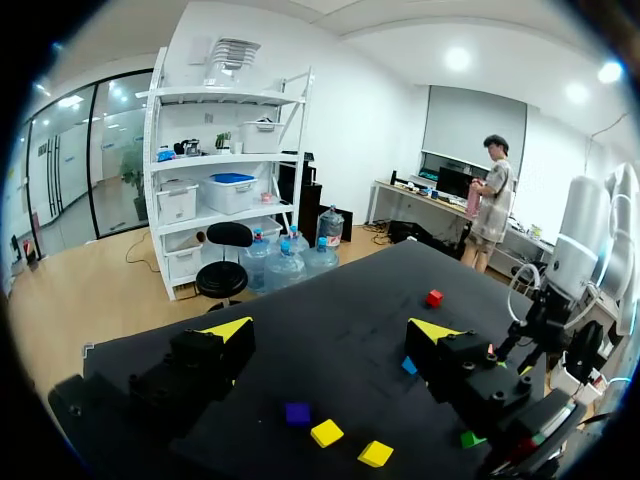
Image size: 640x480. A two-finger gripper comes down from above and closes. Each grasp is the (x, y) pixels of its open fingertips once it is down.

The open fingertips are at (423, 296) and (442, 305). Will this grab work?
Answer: Yes

